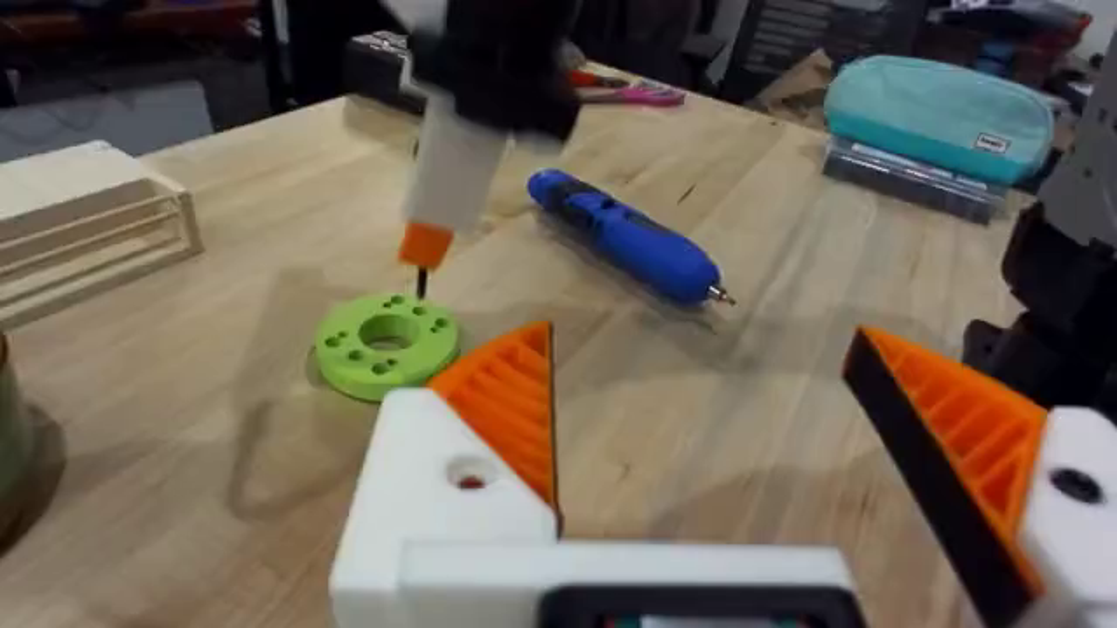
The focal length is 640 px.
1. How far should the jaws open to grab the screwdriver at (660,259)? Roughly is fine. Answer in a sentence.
To fit around the screwdriver at (660,259), the fingers should spread 45 mm.
